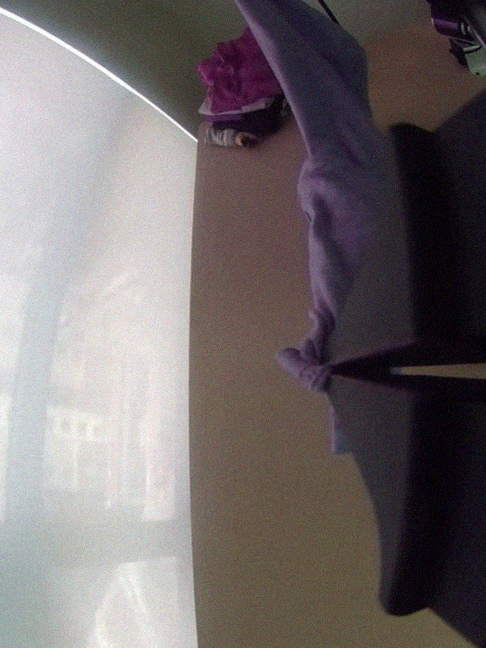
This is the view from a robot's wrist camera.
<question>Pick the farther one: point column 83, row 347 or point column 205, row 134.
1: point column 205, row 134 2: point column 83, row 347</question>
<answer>1</answer>
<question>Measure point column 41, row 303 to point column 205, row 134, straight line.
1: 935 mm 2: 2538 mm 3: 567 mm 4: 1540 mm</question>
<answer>3</answer>
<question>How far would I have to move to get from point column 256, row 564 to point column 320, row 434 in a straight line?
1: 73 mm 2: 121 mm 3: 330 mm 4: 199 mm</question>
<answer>4</answer>
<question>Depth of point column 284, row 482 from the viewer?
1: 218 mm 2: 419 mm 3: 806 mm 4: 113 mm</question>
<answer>2</answer>
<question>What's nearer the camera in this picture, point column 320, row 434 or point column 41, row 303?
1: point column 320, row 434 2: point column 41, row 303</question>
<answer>1</answer>
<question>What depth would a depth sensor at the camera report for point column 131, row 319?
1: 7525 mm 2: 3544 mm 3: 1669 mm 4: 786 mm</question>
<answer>4</answer>
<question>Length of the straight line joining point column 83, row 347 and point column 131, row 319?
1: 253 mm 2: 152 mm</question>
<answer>2</answer>
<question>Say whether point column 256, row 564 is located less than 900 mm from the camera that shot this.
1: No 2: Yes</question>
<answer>2</answer>
